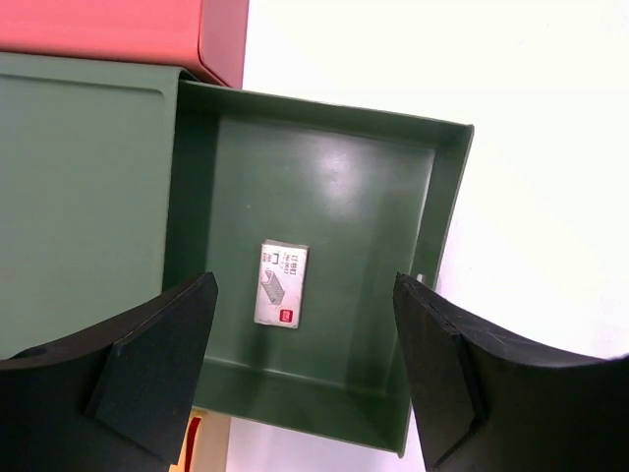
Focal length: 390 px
- Which vertical direction in the frame gets the green box at pixel column 355, row 184 over to the small white eraser?
- down
- Judging by the photo, are the gripper fingertips left of the green box at pixel column 355, row 184 or right of it?
- left
- In terms of horizontal position, does the gripper sit left of the small white eraser?
- no
